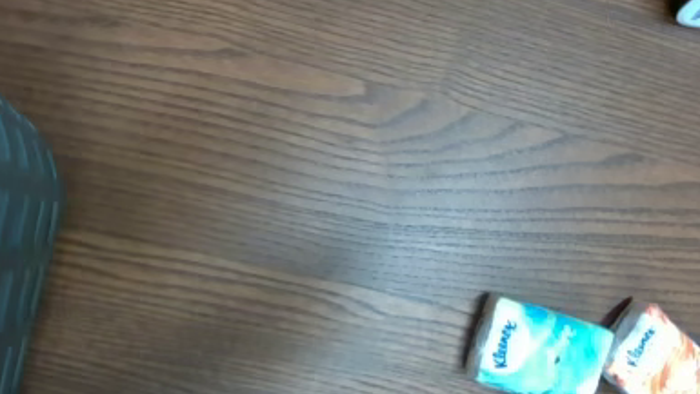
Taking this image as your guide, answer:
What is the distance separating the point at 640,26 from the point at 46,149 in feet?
1.19

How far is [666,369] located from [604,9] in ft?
0.76

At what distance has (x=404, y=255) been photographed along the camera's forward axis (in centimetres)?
35.9

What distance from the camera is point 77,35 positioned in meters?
0.35

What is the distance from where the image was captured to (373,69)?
14.40 inches

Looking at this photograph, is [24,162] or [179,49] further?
[179,49]

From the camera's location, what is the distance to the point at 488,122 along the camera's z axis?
0.37 meters

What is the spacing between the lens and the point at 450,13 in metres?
0.37

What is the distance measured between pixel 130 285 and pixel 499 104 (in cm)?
24.7

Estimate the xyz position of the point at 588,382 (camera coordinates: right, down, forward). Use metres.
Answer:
(0.140, 0.109, 0.334)

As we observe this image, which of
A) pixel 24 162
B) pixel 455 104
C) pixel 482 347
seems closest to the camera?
pixel 24 162

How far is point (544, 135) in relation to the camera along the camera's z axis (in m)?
0.37

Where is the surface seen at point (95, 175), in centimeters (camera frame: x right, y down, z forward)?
(-14.5, -1.2, 34.5)

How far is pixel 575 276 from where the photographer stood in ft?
1.21

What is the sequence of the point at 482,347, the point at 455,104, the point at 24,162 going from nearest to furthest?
the point at 24,162 → the point at 482,347 → the point at 455,104

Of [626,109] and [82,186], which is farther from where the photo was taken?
[626,109]

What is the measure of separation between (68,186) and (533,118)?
28.1 centimetres

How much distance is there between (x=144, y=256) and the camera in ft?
1.13

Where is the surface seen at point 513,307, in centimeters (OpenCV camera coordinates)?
(9.5, 6.5, 33.6)

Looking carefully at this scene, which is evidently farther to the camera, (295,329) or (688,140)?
(688,140)

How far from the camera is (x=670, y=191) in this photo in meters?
0.38

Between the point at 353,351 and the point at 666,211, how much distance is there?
224 mm

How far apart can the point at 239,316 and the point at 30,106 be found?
16.8 centimetres
